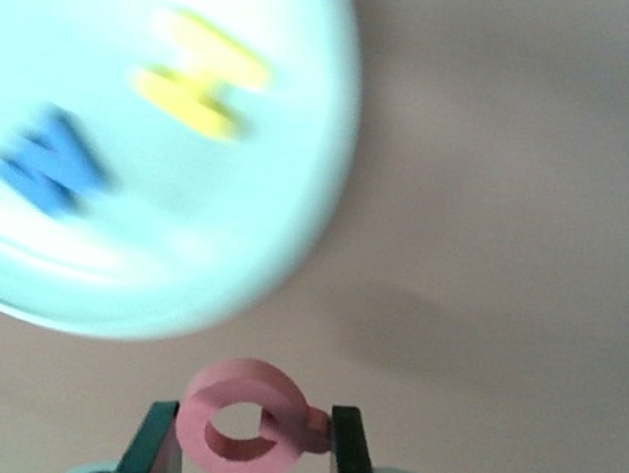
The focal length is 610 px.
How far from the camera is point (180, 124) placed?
0.20 metres

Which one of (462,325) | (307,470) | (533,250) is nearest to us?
(533,250)

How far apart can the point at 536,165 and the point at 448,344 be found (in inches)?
2.97

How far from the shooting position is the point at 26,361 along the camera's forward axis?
0.28 m

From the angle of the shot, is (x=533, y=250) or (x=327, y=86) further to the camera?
(x=533, y=250)

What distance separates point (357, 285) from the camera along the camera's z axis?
22.1 cm

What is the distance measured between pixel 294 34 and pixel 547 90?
0.240ft

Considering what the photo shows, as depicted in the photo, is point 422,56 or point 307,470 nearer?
point 422,56

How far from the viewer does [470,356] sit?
0.23m

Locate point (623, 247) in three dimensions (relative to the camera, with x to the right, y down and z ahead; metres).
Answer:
(0.096, 0.003, 0.194)

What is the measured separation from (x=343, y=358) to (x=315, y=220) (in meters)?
0.06

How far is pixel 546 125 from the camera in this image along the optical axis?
0.587 ft

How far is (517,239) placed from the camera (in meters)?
0.20

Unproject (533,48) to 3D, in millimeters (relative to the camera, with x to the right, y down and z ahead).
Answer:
(60, -52, 169)

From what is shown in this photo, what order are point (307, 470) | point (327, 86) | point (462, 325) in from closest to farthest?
point (327, 86)
point (462, 325)
point (307, 470)

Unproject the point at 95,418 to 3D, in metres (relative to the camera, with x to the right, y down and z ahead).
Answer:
(-0.106, 0.088, 0.293)

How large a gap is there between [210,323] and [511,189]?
0.13 m

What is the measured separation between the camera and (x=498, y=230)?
0.20 metres

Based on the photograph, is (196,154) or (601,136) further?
(196,154)

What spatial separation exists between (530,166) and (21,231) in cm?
18.5

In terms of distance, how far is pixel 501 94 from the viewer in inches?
6.96

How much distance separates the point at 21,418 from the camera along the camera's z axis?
305 millimetres
